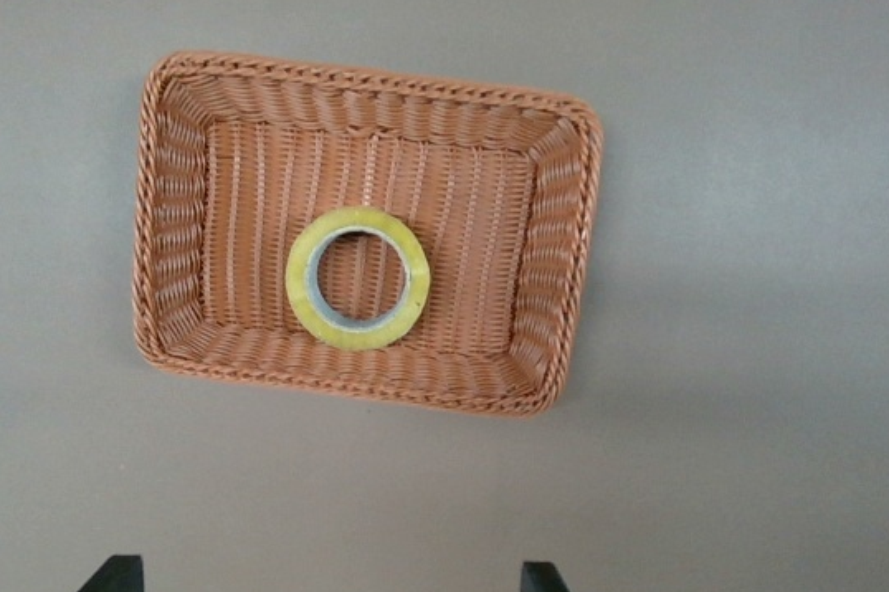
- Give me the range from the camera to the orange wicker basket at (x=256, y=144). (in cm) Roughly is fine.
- Somewhere near 54 cm.
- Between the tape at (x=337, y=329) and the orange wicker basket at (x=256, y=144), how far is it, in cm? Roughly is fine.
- It comes to 17 cm.
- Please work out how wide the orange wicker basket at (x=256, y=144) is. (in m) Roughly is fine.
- Best guess: 0.25 m.
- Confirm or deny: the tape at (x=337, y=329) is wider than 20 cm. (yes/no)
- No.
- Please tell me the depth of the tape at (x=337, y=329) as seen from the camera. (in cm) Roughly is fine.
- About 51 cm from the camera.
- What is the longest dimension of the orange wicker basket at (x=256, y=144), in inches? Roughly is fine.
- close to 14 in
